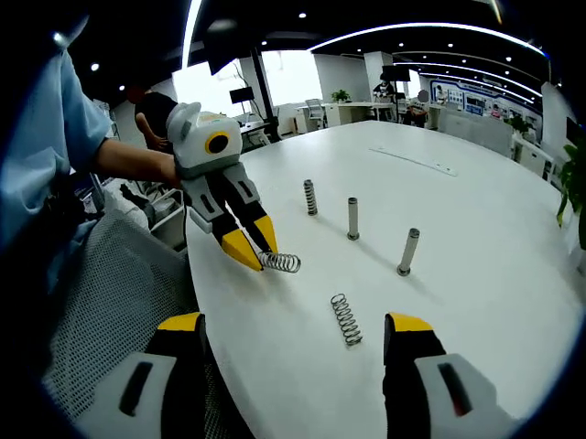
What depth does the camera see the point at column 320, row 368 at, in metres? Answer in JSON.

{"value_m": 0.13}

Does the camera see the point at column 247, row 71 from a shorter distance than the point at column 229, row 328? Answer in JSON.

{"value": false}

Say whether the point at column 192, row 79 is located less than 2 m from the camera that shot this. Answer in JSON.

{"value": false}

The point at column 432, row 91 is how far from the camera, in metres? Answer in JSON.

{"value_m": 3.86}

